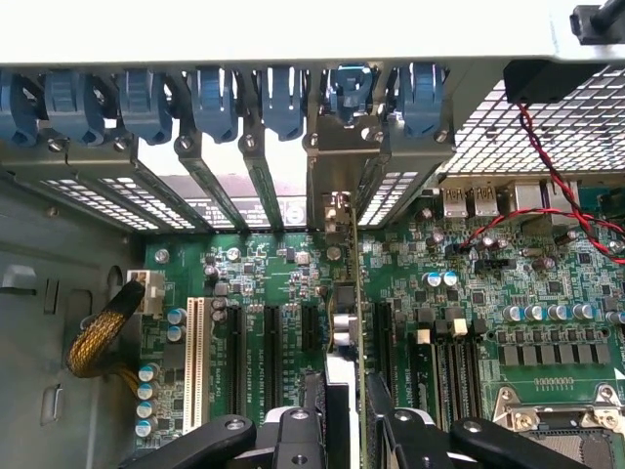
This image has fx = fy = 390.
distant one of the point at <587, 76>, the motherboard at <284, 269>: motherboard at <284, 269>
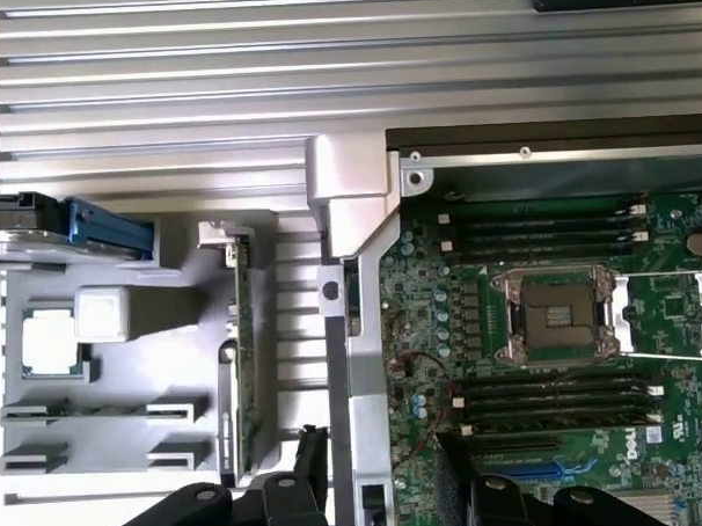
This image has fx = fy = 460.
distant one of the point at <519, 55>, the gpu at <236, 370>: point at <519, 55>
